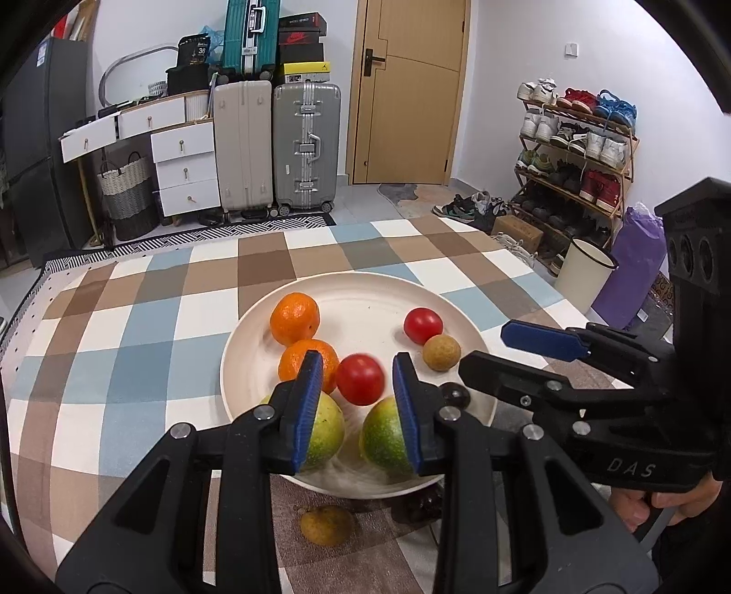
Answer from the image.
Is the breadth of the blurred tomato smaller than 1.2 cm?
no
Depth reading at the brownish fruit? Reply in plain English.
9.9 cm.
